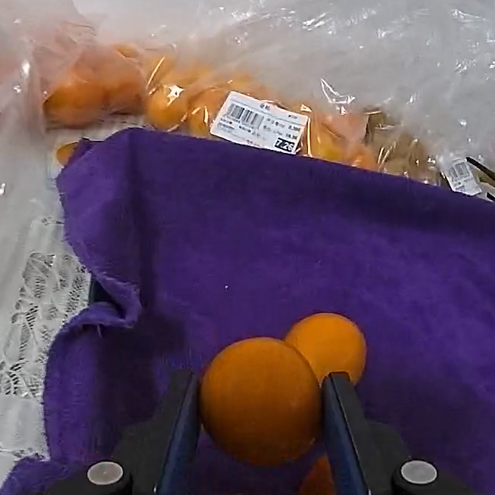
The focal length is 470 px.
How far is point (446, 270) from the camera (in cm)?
27.4
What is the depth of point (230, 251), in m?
0.226
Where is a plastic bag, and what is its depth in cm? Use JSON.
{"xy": [418, 43], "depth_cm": 34.6}
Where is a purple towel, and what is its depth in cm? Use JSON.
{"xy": [343, 240], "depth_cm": 26.2}
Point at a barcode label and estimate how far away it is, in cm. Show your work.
Position in the image: (259, 116)
Opposite edges: (218, 112), (303, 136)
Apparent span = sqrt((303 - 218)^2 + (136 - 112)^2) = 88 px
Real span: about 5.9 cm
Depth = focal length * real span / apparent span = 470 * 5.9 / 88 = 31.5 cm
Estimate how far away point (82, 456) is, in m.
0.100
